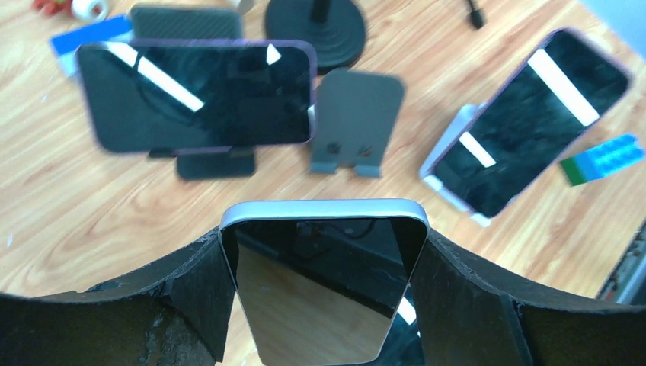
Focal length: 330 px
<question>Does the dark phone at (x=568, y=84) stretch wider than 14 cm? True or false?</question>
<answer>False</answer>
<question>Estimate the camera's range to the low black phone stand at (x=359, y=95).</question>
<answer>Around 25.9 cm</answer>
